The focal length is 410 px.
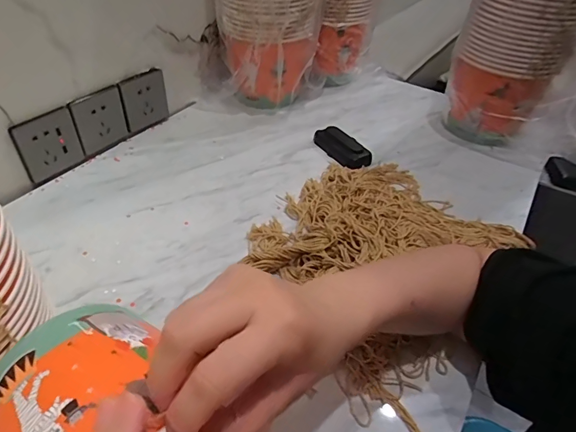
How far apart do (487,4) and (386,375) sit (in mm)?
583

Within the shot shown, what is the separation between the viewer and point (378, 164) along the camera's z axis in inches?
26.06

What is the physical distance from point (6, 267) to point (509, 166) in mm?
709

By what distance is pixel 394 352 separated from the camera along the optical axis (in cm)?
40.7

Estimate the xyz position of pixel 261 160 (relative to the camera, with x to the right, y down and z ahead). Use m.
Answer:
(-0.043, -0.090, 0.654)

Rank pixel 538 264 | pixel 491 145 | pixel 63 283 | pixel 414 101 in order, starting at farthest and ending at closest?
pixel 414 101 > pixel 491 145 > pixel 63 283 > pixel 538 264

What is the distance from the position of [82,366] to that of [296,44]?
1.974ft

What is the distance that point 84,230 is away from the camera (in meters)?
0.507

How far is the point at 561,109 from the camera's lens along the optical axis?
0.656 meters

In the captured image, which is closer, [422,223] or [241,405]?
[241,405]

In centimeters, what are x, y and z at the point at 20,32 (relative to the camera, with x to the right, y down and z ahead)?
(-32.6, -22.3, 48.0)

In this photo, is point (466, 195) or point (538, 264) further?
point (466, 195)

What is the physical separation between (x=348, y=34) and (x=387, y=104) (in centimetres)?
15.7

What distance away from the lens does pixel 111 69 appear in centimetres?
61.5

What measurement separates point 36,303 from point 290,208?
0.329m

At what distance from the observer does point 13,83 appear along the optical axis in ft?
1.620

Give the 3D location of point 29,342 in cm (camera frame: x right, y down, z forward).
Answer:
(-17.0, 8.4, 26.0)

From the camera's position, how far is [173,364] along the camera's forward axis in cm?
18.4

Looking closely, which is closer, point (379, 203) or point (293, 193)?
point (379, 203)

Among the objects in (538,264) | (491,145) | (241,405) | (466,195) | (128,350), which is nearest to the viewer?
(241,405)

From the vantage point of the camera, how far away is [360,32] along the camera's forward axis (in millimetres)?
804

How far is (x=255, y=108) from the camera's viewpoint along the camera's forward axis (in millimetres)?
790

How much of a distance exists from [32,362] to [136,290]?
0.678 ft
